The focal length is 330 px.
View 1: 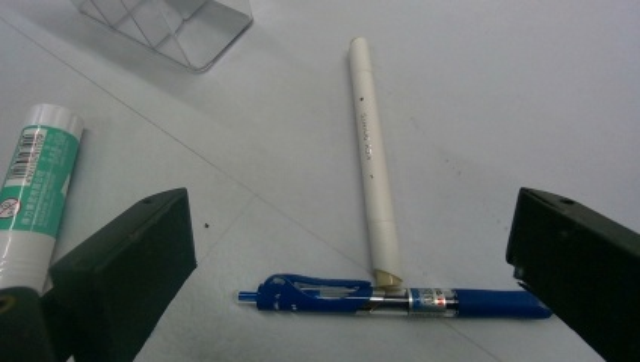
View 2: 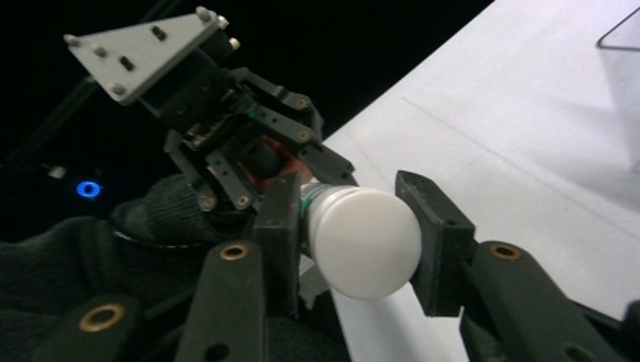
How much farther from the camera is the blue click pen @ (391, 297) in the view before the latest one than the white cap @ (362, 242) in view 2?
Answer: 60 mm.
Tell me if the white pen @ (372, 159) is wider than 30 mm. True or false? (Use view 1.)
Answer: False.
